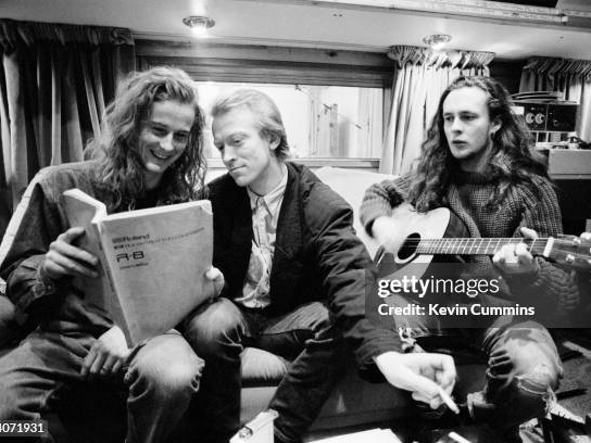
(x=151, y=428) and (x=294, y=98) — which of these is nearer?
(x=151, y=428)

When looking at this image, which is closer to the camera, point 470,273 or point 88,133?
point 470,273

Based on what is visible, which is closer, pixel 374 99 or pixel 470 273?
pixel 470 273

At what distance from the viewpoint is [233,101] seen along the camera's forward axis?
1142 millimetres

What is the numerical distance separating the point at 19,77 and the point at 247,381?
222 centimetres

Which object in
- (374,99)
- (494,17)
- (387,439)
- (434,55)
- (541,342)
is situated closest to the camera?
(387,439)

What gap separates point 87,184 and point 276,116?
621 mm

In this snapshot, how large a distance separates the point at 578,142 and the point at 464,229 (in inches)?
59.8

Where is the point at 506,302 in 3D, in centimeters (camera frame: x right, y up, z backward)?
(68, -26, -112)

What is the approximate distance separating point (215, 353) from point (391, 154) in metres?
2.02

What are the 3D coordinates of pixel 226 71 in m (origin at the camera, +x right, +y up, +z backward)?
(-0.47, 1.03, -2.43)

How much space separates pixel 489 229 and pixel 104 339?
124 cm

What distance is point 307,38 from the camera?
229 cm

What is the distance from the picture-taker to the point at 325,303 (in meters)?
1.14

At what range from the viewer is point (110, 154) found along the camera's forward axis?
1.09m

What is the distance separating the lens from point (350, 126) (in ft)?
12.2

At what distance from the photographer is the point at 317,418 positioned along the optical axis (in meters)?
1.08

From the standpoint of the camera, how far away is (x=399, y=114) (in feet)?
8.33

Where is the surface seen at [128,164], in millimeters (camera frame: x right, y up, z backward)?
(-506, 173, -1089)

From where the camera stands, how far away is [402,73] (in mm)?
2462

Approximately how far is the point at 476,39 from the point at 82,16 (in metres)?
2.34

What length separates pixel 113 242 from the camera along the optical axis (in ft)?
2.39

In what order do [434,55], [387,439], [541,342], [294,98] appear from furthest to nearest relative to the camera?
[294,98] > [434,55] > [541,342] > [387,439]
